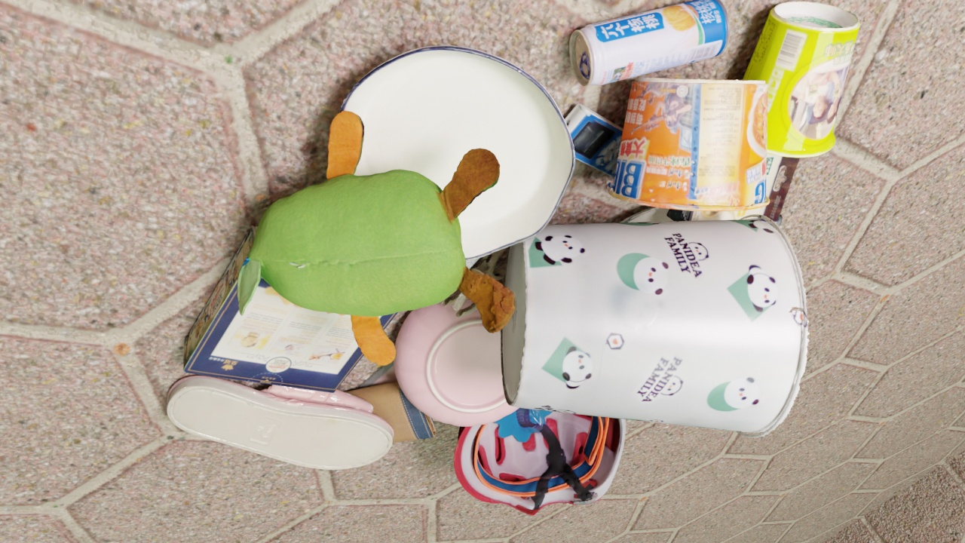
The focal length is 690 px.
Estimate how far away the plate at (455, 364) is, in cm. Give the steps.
Edges: (453, 302), (453, 425)
Physical span ~ 14.8 cm
Span in the image = 425 - 302 = 123 px
Distance = focal length * physical span / span in the image = 690 * 14.8 / 123 = 83.0 cm
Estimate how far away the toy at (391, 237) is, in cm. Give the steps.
Edges: (238, 293), (512, 293)
Physical span ~ 23.5 cm
Span in the image = 512 - 238 = 274 px
Distance = focal length * physical span / span in the image = 690 * 23.5 / 274 = 59.2 cm
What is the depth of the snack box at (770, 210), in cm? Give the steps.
Edges: (666, 214), (782, 216)
Physical span ~ 13.0 cm
Span in the image = sqrt((782 - 666)**2 + (216 - 214)**2) = 116 px
Distance = focal length * physical span / span in the image = 690 * 13.0 / 116 = 77.3 cm
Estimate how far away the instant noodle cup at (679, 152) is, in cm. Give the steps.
Edges: (619, 146), (766, 146)
Physical span ~ 13.9 cm
Span in the image = 766 - 619 = 147 px
Distance = focal length * physical span / span in the image = 690 * 13.9 / 147 = 65.2 cm
